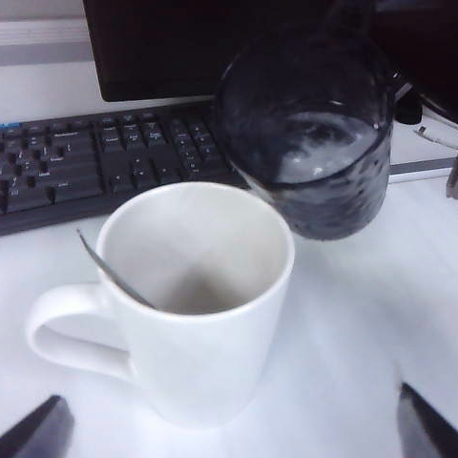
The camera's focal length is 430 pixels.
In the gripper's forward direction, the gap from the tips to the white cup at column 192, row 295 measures 147 mm.
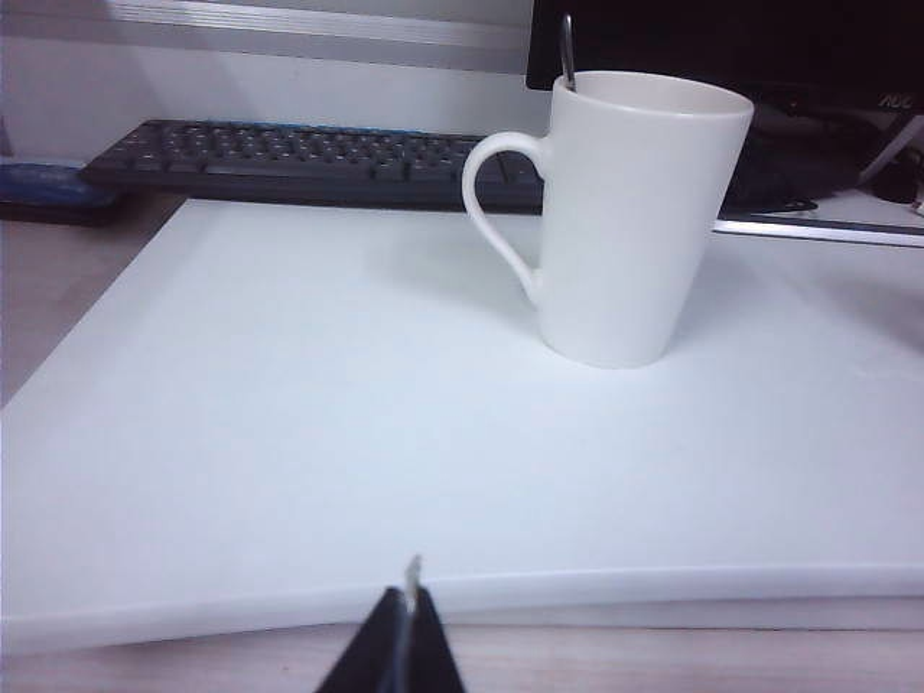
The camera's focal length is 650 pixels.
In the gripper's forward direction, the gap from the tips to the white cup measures 205 mm.
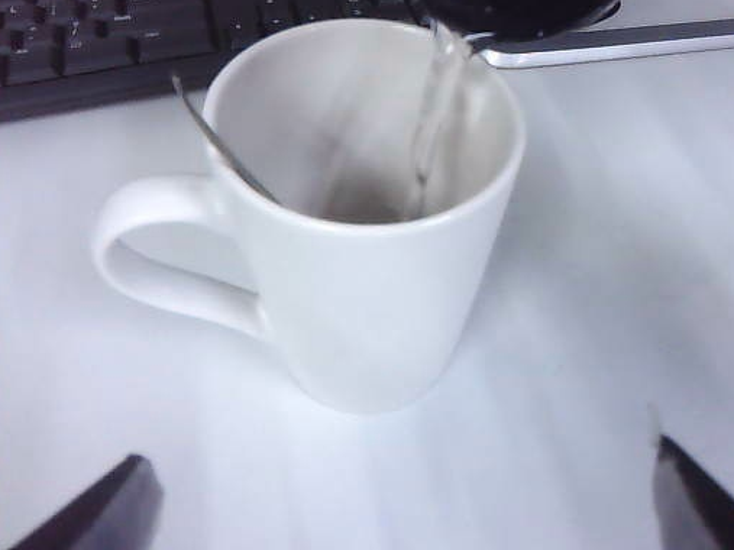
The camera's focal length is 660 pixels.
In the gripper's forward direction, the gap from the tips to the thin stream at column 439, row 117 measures 137 mm.
